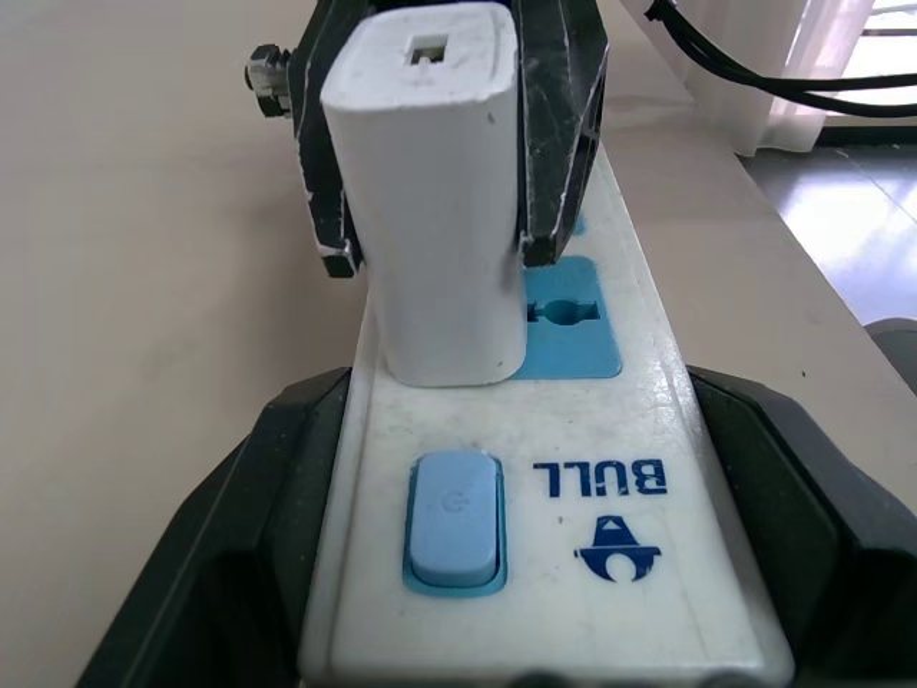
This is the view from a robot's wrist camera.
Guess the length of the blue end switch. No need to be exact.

2 centimeters

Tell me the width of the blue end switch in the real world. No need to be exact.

1 centimeter

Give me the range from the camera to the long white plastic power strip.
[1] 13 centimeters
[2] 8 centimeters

2

